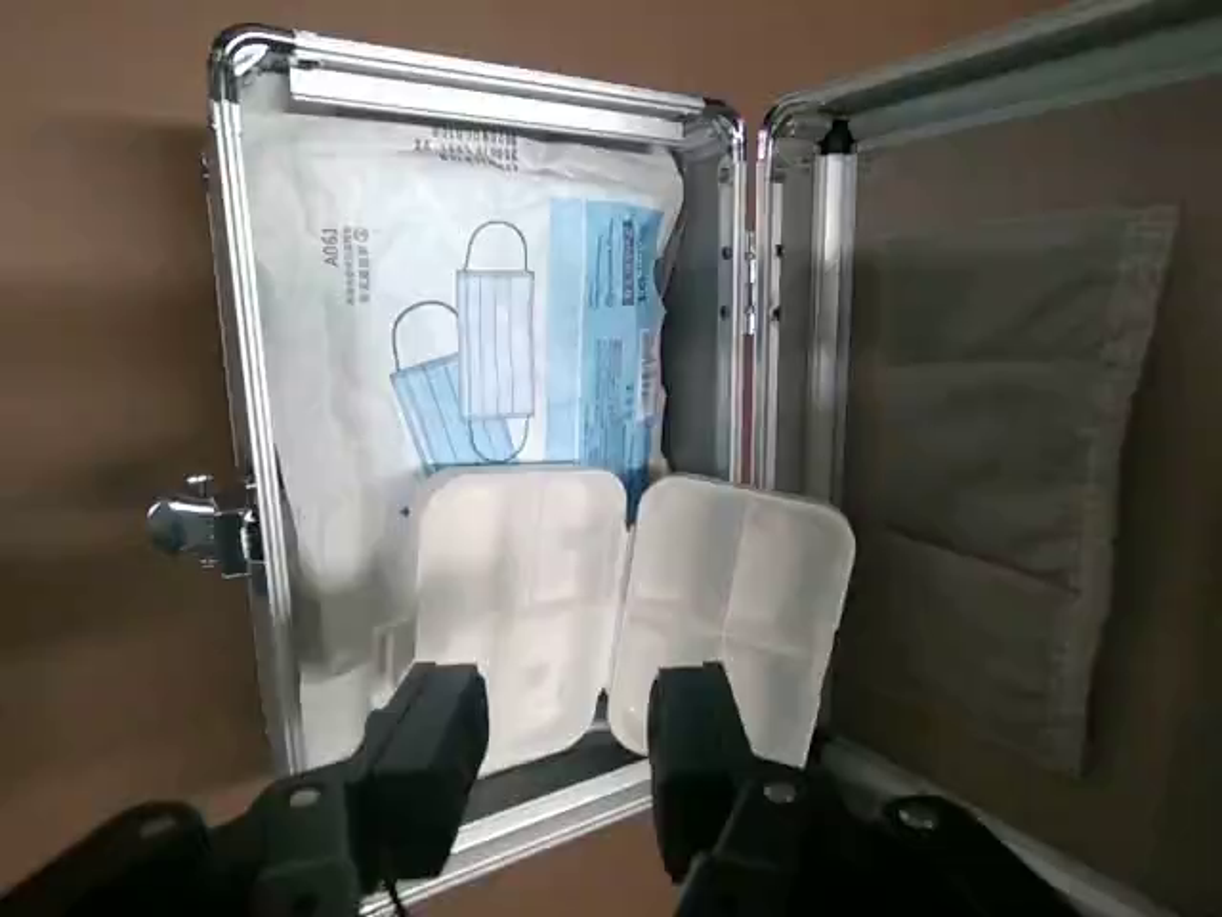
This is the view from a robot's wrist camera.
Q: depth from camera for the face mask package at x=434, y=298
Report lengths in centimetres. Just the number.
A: 22.5
